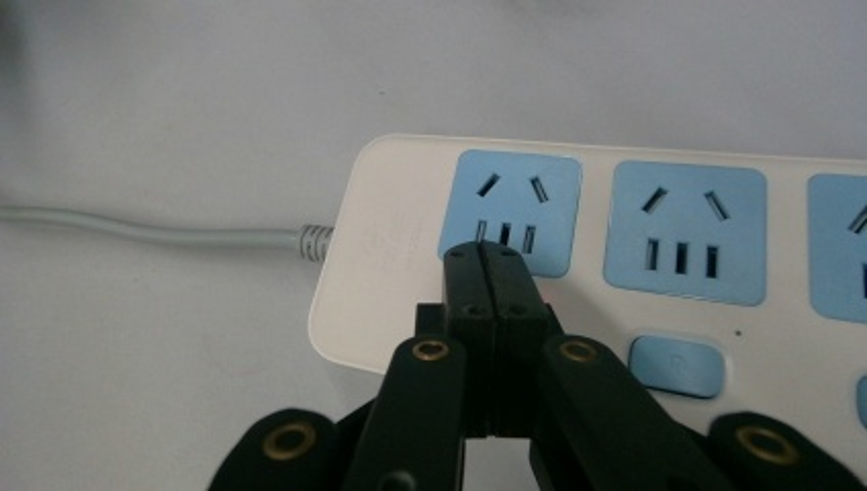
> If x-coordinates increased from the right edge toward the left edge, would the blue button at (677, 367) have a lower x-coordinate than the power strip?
yes
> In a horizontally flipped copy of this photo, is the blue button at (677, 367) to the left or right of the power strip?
left
